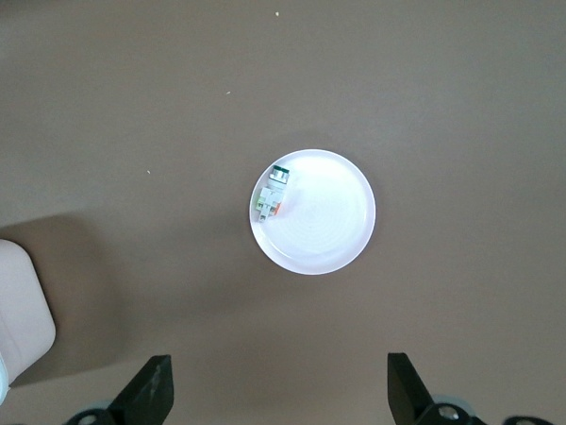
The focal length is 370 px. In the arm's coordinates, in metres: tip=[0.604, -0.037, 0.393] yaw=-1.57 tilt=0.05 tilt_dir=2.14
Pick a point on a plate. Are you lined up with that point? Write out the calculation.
Plate: at (322, 229)
Going straight down, the gripper lands at: (305, 230)
Gap right in the image ≈ 0.026 m
Gap up in the image ≈ 0.002 m
Image right, in the arm's axes = (cos(yaw), sin(yaw)) = (cos(-1.57), sin(-1.57)) = (0.001, -1.000)
Image up, in the arm's axes = (-sin(yaw), cos(yaw)) = (1.000, 0.001)
Move = gap right × image right + gap up × image up = 0.026 × (0.001, -1.000) + 0.002 × (1.000, 0.001) = (0.002, -0.026) m
Target = tip + move = (0.604, -0.037) + (0.002, -0.026) = (0.606, -0.063) m
Distance to move = √(0.002² + (-0.026)²) = 0.026 m
Lined up (within 0.02 m)? 0.026 ≥ 0.02, so no
